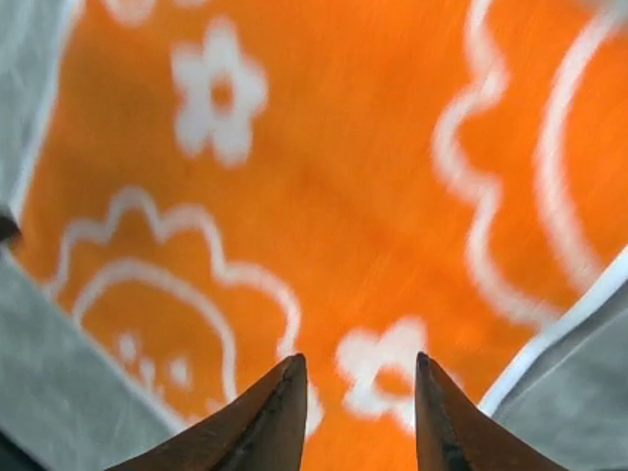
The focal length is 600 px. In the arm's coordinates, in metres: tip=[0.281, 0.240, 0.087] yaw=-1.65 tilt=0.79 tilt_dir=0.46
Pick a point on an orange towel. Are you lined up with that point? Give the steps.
Orange towel: at (348, 153)
Where the gripper would land, going straight down: (452, 315)
Error right in the image ≈ -0.038 m
Error up in the image ≈ 0.054 m
Image right, in the arm's axes = (cos(yaw), sin(yaw)) = (cos(-1.65), sin(-1.65)) = (-0.079, -0.997)
Image up, in the arm's axes = (-sin(yaw), cos(yaw)) = (0.997, -0.079)
Move = error right × image right + error up × image up = -0.038 × (-0.079, -0.997) + 0.054 × (0.997, -0.079) = (0.057, 0.034) m
Target = tip + move = (0.281, 0.240) + (0.057, 0.034) = (0.338, 0.274) m
Distance to move = √(0.057² + 0.034²) = 0.066 m
Lined up (within 0.02 m)? 0.066 ≥ 0.02, so no
